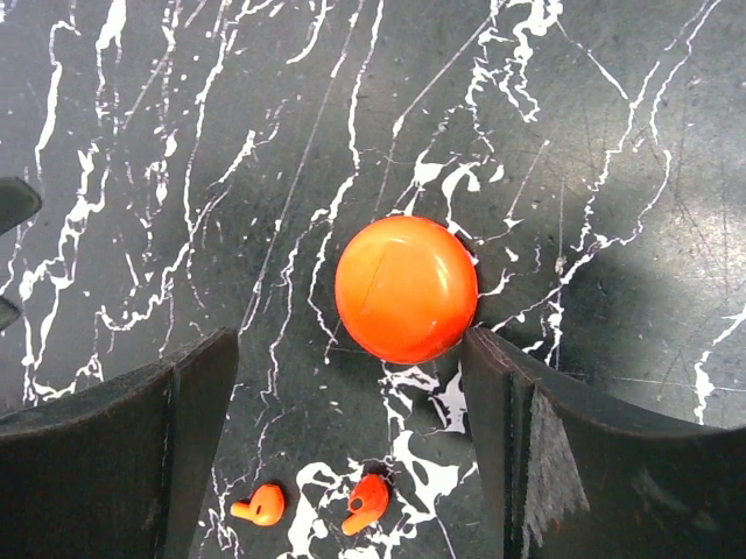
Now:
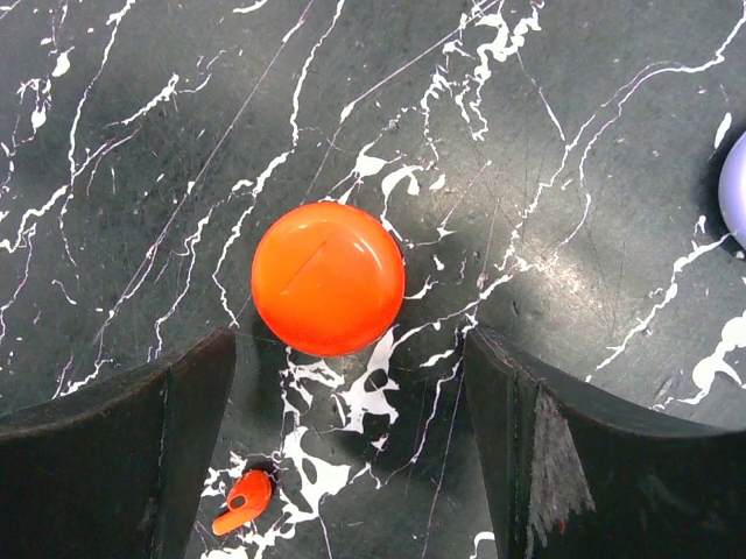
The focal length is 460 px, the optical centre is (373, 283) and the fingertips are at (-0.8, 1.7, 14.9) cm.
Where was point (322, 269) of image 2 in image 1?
[389, 281]
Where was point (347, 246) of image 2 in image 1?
[409, 256]
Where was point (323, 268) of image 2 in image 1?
[389, 280]
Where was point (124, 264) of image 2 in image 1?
[238, 301]
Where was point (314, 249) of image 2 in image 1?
[379, 264]
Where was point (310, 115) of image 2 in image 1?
[366, 138]
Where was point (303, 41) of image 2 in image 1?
[349, 71]
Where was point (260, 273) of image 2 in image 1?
[340, 292]
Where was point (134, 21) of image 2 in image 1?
[215, 95]
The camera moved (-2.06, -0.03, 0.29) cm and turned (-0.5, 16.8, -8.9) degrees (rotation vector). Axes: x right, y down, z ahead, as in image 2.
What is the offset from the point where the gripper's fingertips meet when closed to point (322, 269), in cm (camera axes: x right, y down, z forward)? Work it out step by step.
Same point in image 1: (389, 281)
Lens distortion: small
Without the rotation = (389, 281) rotated by (0.5, -16.8, 8.9) degrees = (252, 269)
Parallax in x = 252 − 322 = -70 px
Pixels from centre = 252 − 373 = -121 px
Depth = (focal length × move right − pixels from centre × move ahead) / parallax = (460 × (-2.06) − (-121) × 0.29) / (-70) = (-947.6 − (-35.09)) / (-70) = -912.51 / (-70) = 13.0 cm
Right of the camera = (x − centre x) × depth / focal length = (322 − 373) × 13.0 / 460 = -1.4 cm
Down from the camera = (y − centre y) × depth / focal length = (269 − 283) × 13.0 / 460 = -0.4 cm
Offset = (right, down, depth) − fingertips = (-1.4, -0.4, 13.0) − (-0.8, 1.7, 14.9) = (-0.6, -2.1, -1.9) cm
Between the fingers? no
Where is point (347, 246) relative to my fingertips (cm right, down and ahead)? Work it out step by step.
Same point in image 1: (409, 256)
Lens distortion: small
Without the rotation = (409, 256) rotated by (0.5, -16.8, 8.9) degrees = (277, 247)
Parallax in x = 277 − 347 = -70 px
Pixels from centre = 277 − 373 = -96 px
Depth = (focal length × move right − pixels from centre × move ahead) / parallax = (460 × (-2.06) − (-96) × 0.29) / (-70) = (-947.6 − (-27.84)) / (-70) = -919.76 / (-70) = 13.1 cm
Right of the camera = (x − centre x) × depth / focal length = (347 − 373) × 13.1 / 460 = -0.7 cm
Down from the camera = (y − centre y) × depth / focal length = (246 − 283) × 13.1 / 460 = -1.1 cm
Offset = (right, down, depth) − fingertips = (-0.7, -1.1, 13.1) − (-0.8, 1.7, 14.9) = (0.1, -2.8, -1.8) cm
Between the fingers? no
